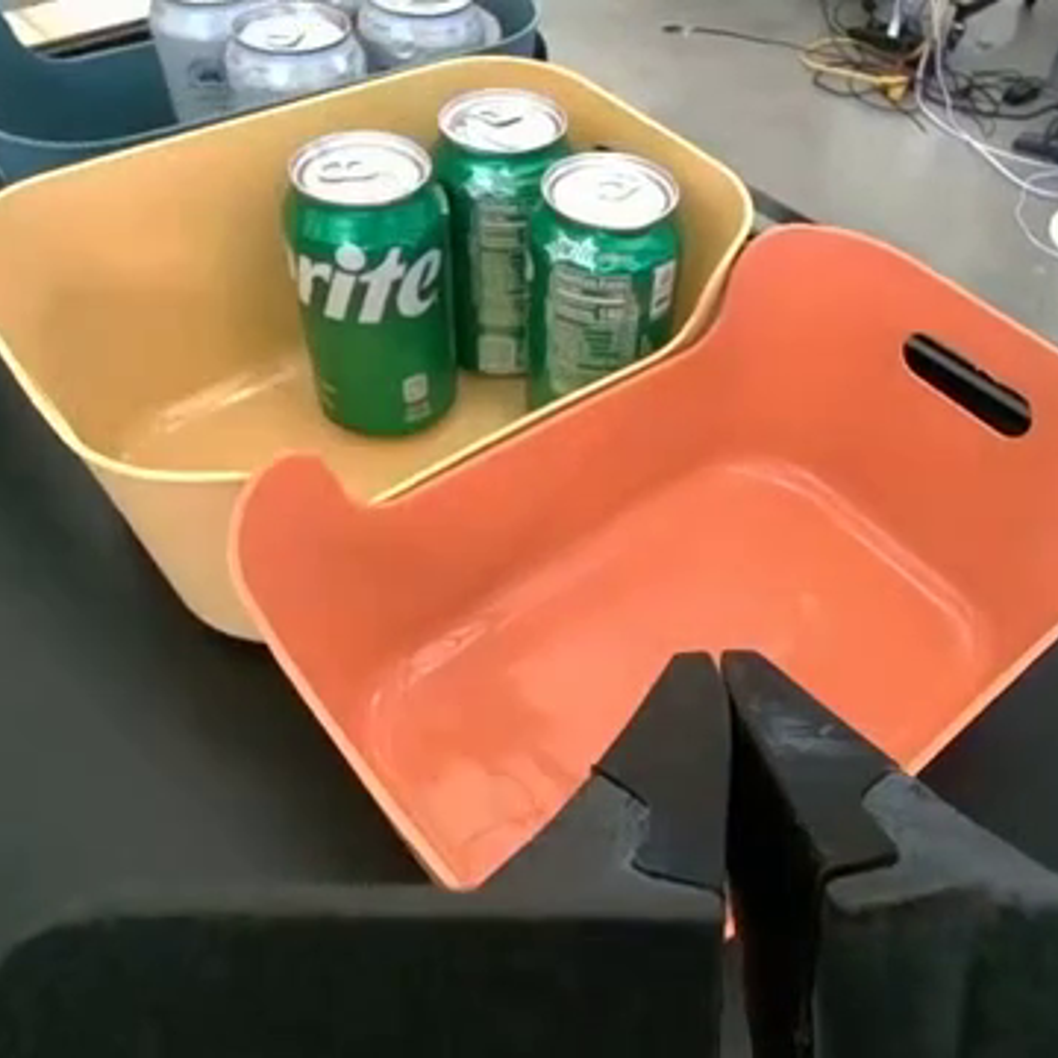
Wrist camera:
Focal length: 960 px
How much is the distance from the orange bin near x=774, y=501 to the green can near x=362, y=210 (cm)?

21.2 centimeters

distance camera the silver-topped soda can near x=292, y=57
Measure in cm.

43.3 centimeters

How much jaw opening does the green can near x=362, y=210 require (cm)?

6.0 centimeters

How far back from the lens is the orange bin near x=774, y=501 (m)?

0.435 meters

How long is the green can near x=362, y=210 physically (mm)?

126 millimeters

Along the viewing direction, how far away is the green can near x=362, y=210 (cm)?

35.5 centimeters

